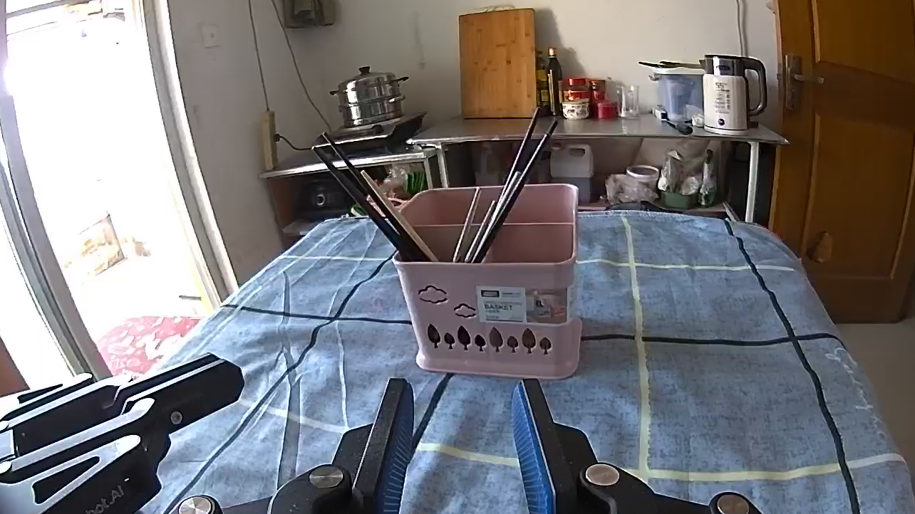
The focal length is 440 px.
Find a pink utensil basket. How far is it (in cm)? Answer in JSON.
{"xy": [499, 317], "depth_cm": 35.3}
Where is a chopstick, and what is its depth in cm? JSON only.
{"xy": [507, 201], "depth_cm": 30.7}
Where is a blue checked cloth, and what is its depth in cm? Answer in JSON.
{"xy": [713, 378], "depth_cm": 31.9}
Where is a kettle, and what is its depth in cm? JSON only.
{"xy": [725, 72], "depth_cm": 98.5}
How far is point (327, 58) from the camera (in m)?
1.751
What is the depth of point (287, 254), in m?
0.697
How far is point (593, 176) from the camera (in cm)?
161.7
